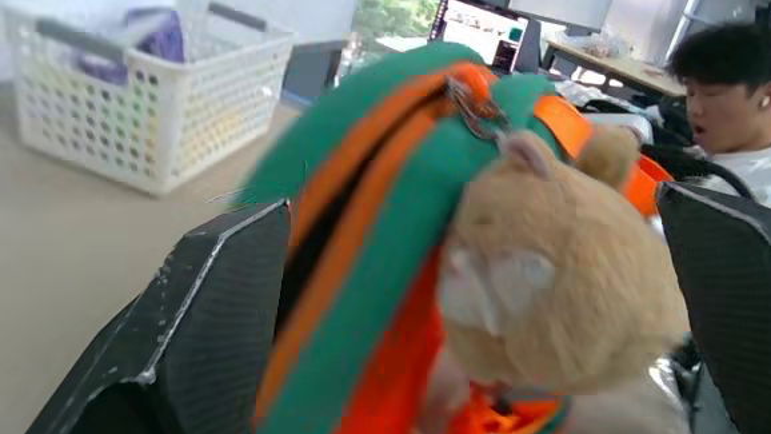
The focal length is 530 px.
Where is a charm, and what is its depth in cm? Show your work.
Position in the image: (560, 263)
Edges: (452, 221), (656, 360)
Apparent size = √((656 - 452)² + (360 - 221)²) = 247 px
Actual size ≈ 7.7 cm
Depth = focal length × actual size / apparent size = 530 × 7.7 / 247 = 16.5 cm
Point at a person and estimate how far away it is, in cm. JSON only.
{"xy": [747, 114], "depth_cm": 89.9}
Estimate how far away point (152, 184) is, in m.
0.465
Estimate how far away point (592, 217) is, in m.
0.160
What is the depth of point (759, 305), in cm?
7.0
